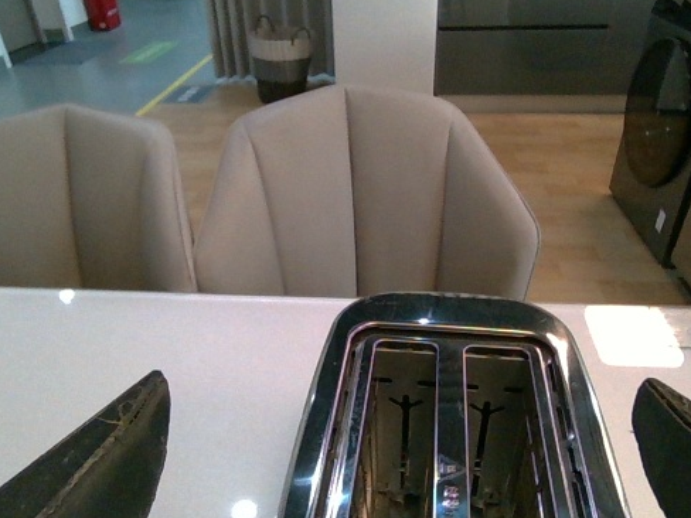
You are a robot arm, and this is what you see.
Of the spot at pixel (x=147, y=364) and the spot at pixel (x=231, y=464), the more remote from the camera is the spot at pixel (x=147, y=364).
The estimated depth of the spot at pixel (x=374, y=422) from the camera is 35.7 centimeters.
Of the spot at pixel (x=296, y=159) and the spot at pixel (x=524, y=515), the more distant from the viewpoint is the spot at pixel (x=296, y=159).
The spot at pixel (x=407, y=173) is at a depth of 85.6 centimeters.
